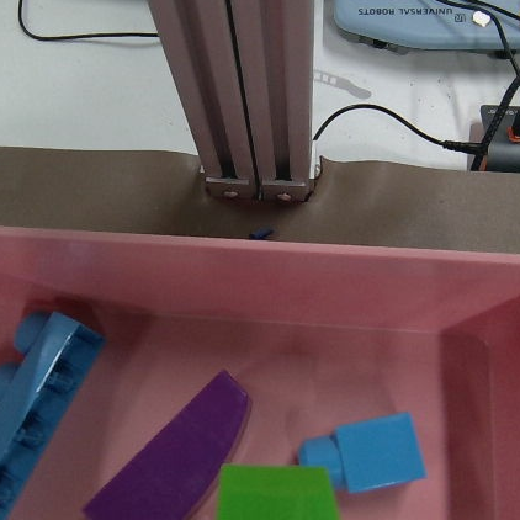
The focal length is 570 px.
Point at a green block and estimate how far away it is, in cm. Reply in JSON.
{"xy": [281, 511], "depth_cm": 13.9}
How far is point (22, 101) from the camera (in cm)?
53.0
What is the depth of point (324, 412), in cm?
31.3
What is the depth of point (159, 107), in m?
0.518
